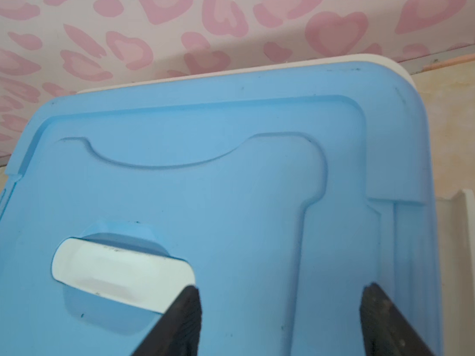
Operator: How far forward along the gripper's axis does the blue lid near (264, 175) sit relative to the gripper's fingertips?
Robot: 2.7 inches.
